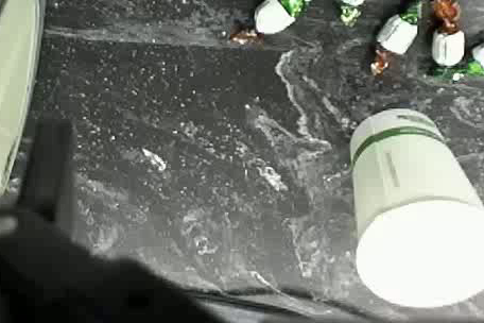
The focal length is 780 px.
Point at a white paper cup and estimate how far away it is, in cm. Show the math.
Position in the image: (403, 187)
Endpoints: (353, 133), (461, 300)
Size in the image = √((461 − 353)² + (300 − 133)²) = 199 px
Physical size ≈ 12.5 cm
Depth = focal length × physical size / size in the image = 780 × 12.5 / 199 = 49.0 cm
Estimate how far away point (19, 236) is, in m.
0.112
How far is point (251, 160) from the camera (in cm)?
57.7
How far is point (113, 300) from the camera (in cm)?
9.1
